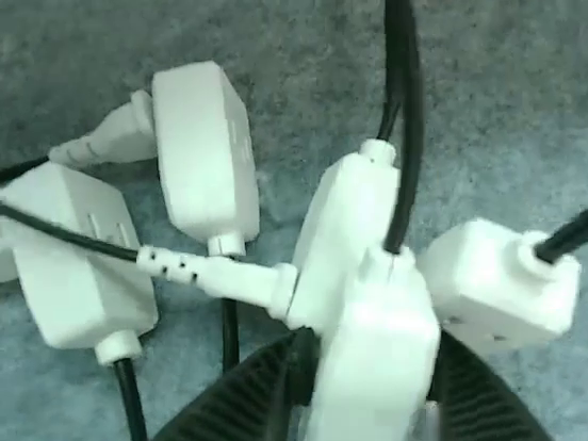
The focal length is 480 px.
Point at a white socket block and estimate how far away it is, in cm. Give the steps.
Pixel: (207, 167)
Edge pixels: (193, 64), (218, 253)
Size in the image = sqrt((218 - 193)^2 + (253 - 64)^2) = 191 px
Real size: about 6.6 cm
Distance = focal length * real size / size in the image = 480 * 6.6 / 191 = 16.6 cm
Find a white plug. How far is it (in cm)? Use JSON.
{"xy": [91, 300], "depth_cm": 15.2}
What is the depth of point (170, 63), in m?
0.200
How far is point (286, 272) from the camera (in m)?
0.151
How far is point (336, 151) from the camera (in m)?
0.188
